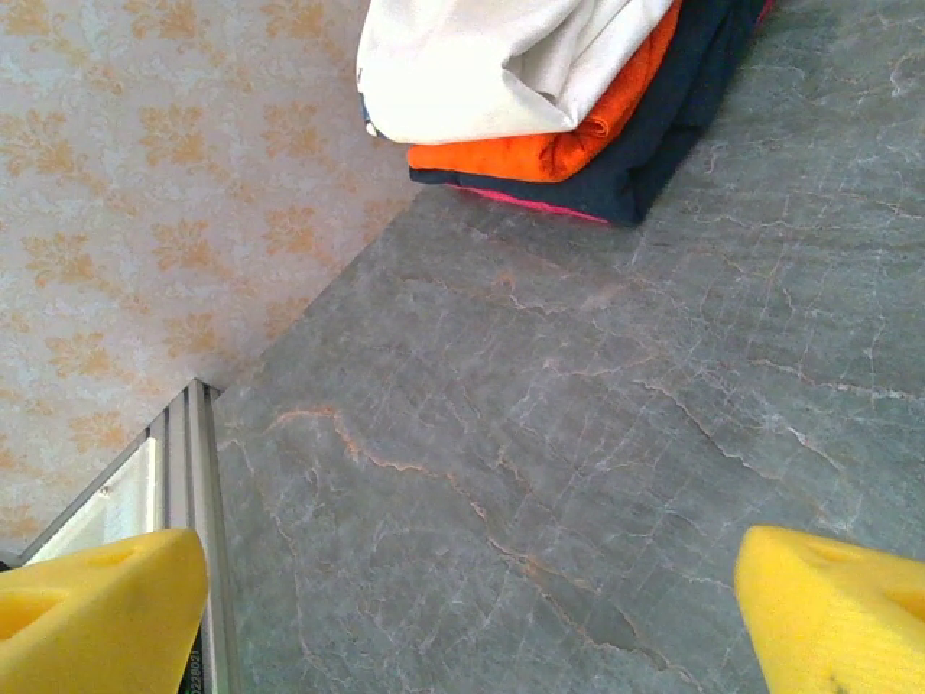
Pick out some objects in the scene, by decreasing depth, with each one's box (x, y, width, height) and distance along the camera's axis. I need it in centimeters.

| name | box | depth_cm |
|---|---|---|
| white folded cloth | [357, 0, 315, 143] | 30.0 |
| dark navy folded cloth | [410, 0, 355, 226] | 29.8 |
| orange folded cloth | [408, 0, 273, 182] | 29.5 |

